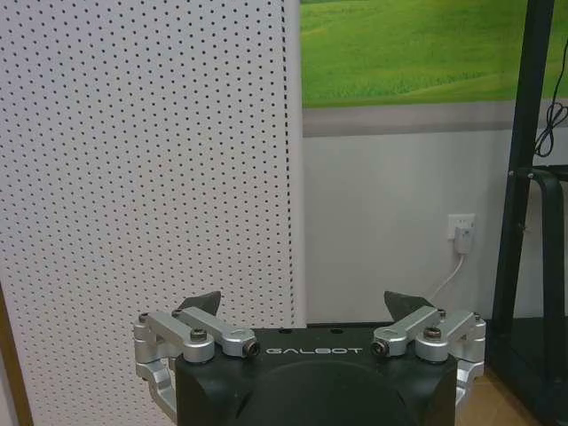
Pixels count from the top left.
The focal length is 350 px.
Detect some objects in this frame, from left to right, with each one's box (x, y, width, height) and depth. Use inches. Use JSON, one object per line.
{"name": "white perforated board", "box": [0, 0, 304, 426], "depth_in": 22.1}
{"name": "green landscape picture", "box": [301, 0, 267, 107], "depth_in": 39.3}
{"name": "white wall socket", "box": [447, 214, 29, 26], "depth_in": 43.4}
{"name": "white power plug", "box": [454, 225, 20, 30], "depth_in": 42.7}
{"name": "black metal frame", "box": [487, 0, 81, 425], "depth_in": 37.5}
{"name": "black cable", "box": [535, 39, 33, 119], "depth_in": 35.9}

